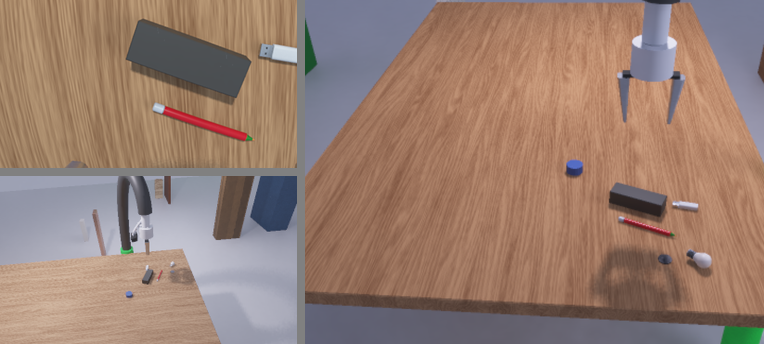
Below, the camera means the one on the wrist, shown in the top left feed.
Need to know if the pen near column 201, row 122 is further from the camera than the block near column 188, row 58.
A: Yes B: No
A
Compute the depth difference, the spot at column 46, row 134 minus the plug near column 283, row 53.
A: 0.184m B: 0.294m C: 0.072m D: 0.115m
C
Which of the spot at column 192, row 7 and the spot at column 119, row 148 is the camera farther from?
A: the spot at column 119, row 148 B: the spot at column 192, row 7
A
Tell me if the spot at column 18, row 20 is beyond 0.53m from the camera.
A: No B: Yes
A
